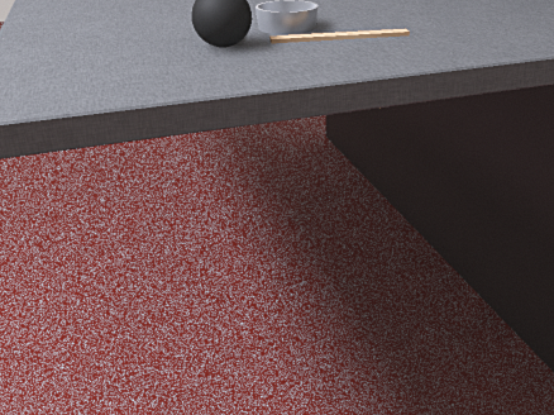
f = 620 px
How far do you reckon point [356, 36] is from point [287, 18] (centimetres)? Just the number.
8.1
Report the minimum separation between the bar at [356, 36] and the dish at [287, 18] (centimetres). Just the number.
2.1
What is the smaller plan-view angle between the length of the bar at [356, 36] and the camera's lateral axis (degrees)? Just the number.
8
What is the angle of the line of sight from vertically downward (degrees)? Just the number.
61
